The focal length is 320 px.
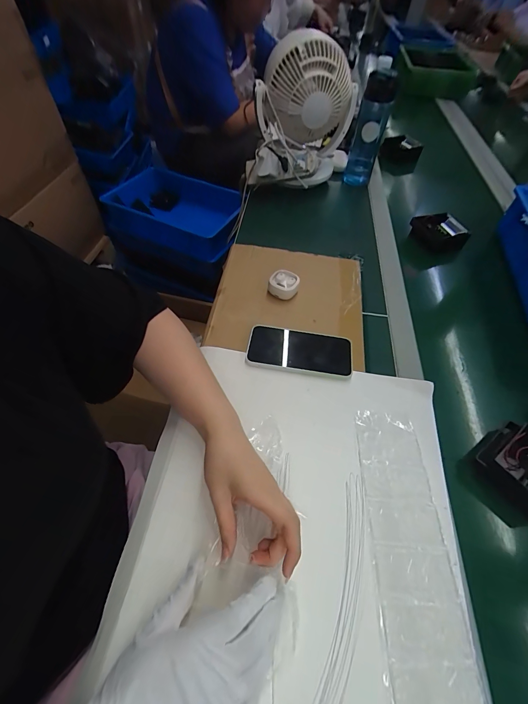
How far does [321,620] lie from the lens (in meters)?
0.308

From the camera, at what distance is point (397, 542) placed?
1.150 ft

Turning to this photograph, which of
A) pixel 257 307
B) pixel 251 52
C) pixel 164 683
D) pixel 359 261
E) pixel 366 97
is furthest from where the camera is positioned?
pixel 251 52

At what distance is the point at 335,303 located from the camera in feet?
1.851

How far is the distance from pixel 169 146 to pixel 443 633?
1841 millimetres

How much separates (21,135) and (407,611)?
209.8 cm

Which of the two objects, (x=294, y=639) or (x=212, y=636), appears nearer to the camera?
(x=212, y=636)

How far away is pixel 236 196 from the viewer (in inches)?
40.63

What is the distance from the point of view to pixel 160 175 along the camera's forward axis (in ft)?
3.819

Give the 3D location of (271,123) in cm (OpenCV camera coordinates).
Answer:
(1.9, -59.2, 82.0)

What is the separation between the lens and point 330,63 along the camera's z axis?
0.735 metres

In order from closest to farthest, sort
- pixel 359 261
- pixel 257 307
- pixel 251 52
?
1. pixel 257 307
2. pixel 359 261
3. pixel 251 52

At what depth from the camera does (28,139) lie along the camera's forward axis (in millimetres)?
1462

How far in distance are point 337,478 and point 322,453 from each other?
33mm

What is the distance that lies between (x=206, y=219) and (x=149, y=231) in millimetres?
222

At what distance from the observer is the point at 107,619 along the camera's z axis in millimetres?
335

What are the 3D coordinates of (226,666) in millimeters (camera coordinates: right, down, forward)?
(-30, 248, 250)

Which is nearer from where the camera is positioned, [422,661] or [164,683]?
[164,683]

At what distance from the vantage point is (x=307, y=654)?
0.961ft

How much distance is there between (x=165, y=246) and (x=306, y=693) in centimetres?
105.8

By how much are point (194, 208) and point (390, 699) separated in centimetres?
127.2

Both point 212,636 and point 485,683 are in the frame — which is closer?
point 212,636

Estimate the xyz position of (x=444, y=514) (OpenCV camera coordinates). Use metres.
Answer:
(0.215, 0.193, 0.376)
